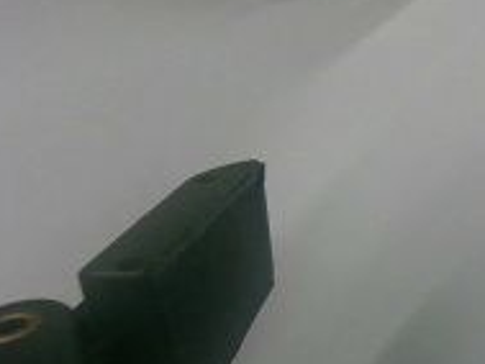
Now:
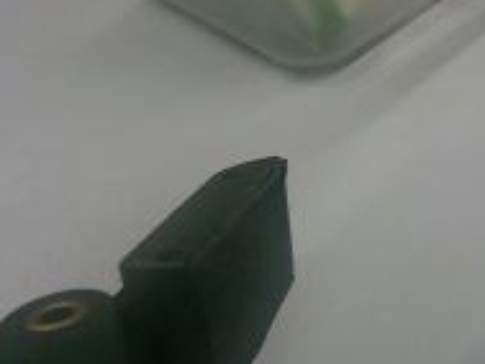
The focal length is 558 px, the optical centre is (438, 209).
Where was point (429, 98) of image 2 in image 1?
[423, 10]
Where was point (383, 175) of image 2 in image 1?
[368, 91]
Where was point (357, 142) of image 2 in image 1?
[343, 56]
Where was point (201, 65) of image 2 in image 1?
out of view
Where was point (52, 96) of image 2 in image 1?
[30, 11]
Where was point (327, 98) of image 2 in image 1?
[313, 11]
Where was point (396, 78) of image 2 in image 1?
out of view
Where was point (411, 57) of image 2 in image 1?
out of view
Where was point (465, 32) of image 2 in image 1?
out of view
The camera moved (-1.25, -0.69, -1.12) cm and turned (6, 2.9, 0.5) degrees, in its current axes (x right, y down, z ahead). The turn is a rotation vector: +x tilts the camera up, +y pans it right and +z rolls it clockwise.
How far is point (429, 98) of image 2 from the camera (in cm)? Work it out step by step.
Match in image 1: (423, 10)
Lens distortion: small
Corrected for the turn = (423, 10) rotated by (-6, -2.9, -0.5) degrees = (394, 74)
Parallax in x = 394 - 429 = -35 px
Pixels from centre = 394 - 438 = -44 px
Depth = (focal length × move right - pixels from centre × move ahead) / parallax = (558 × (-1.25) - (-44) × (-1.12)) / (-35) = (-697.5 - 49.28) / (-35) = -746.78 / (-35) = 21.3 cm
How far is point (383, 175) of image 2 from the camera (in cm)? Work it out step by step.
Match in image 1: (368, 91)
Lens distortion: small
Corrected for the turn = (368, 91) rotated by (-6, -2.9, -0.5) degrees = (340, 151)
Parallax in x = 340 - 383 = -43 px
Pixels from centre = 340 - 438 = -98 px
Depth = (focal length × move right - pixels from centre × move ahead) / parallax = (558 × (-1.25) - (-98) × (-1.12)) / (-43) = (-697.5 - 109.76) / (-43) = -807.26 / (-43) = 18.8 cm
